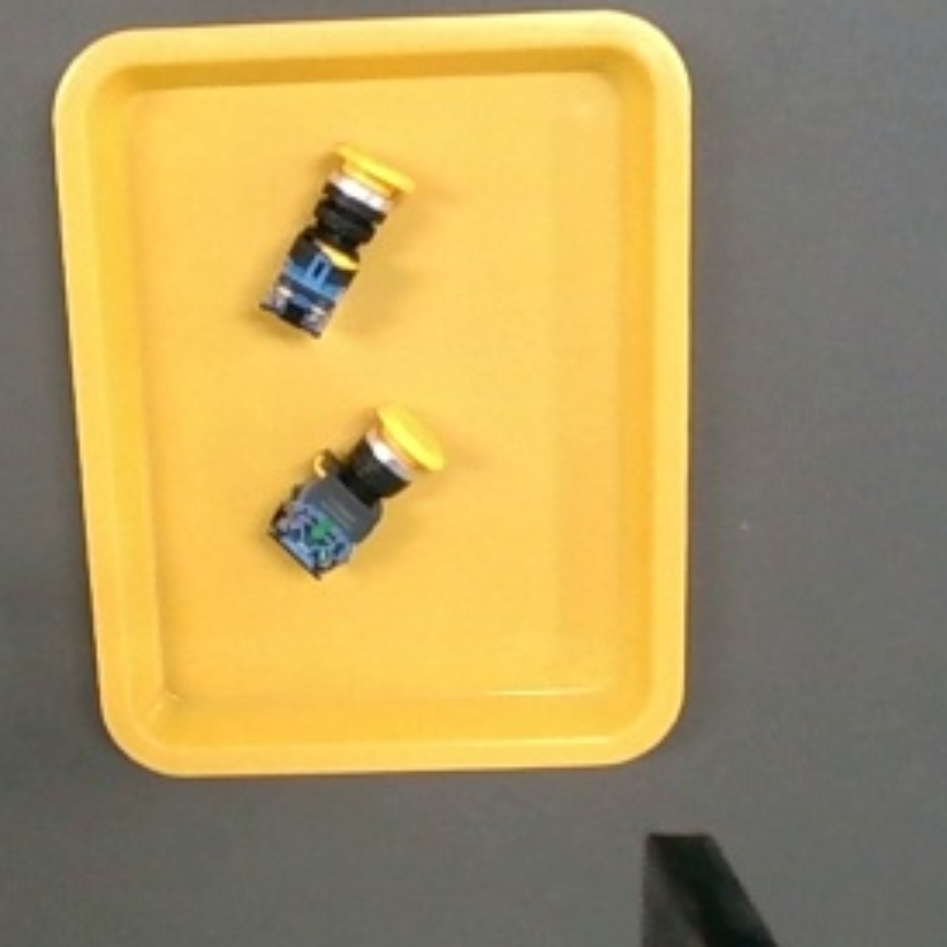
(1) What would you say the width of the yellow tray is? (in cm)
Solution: 26.6 cm
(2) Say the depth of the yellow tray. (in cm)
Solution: 59.6 cm
